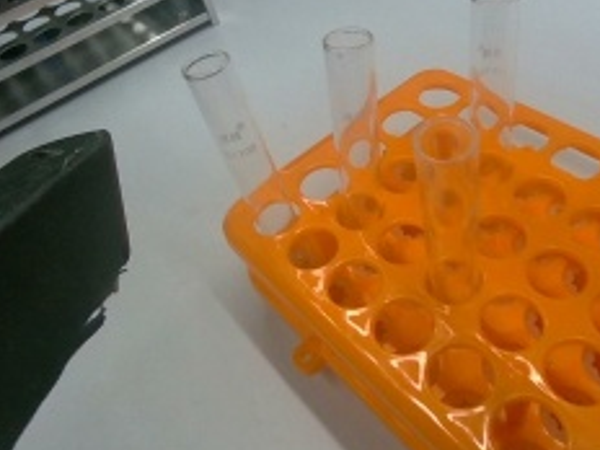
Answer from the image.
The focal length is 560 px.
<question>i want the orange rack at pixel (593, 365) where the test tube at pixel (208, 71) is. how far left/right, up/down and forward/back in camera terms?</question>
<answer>left by 0.110 m / up by 0.084 m / forward by 0.011 m</answer>
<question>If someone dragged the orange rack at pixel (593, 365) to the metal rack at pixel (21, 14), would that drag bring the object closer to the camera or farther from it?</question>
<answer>farther</answer>
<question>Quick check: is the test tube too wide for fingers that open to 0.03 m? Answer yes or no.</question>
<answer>no</answer>
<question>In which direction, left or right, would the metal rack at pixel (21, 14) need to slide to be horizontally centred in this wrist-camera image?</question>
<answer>right</answer>
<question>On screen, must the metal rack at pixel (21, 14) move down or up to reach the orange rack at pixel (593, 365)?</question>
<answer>down</answer>
